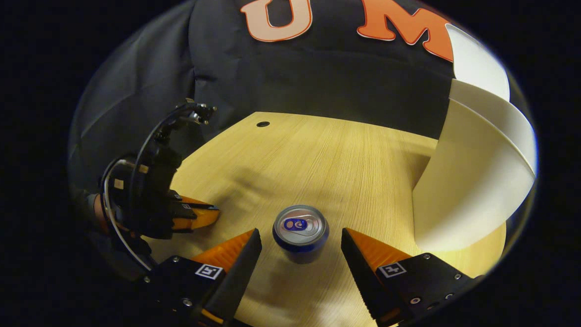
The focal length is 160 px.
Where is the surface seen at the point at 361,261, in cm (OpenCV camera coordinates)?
(4.8, 7.7, 8.1)

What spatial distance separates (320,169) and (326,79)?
0.368m

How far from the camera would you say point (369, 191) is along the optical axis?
0.975 ft

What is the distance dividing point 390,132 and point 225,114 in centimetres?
67.7

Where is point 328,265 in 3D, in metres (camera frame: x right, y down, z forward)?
(0.054, 0.174, 0.185)

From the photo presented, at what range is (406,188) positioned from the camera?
28.4cm

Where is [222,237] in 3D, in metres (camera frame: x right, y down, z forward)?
(-0.122, 0.147, 0.234)

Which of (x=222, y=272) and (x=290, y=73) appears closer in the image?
(x=222, y=272)

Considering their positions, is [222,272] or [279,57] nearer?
[222,272]

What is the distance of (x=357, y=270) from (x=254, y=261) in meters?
0.088

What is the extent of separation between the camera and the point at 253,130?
1.836ft

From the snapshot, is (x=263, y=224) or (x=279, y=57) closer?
(x=263, y=224)

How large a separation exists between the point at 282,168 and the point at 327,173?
0.107 metres

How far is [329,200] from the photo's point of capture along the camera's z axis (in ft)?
0.958

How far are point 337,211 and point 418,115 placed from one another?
1.609ft

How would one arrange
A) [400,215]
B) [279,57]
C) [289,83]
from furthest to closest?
1. [289,83]
2. [279,57]
3. [400,215]

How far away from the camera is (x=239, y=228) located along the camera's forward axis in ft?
0.820

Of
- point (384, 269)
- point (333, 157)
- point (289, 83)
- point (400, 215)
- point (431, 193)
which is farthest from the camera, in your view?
point (289, 83)

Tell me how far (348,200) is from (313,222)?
16.1 cm

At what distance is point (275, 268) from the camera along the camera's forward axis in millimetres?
187

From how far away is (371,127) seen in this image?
0.522m

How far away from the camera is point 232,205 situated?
0.966 ft

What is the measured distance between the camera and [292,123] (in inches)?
22.90
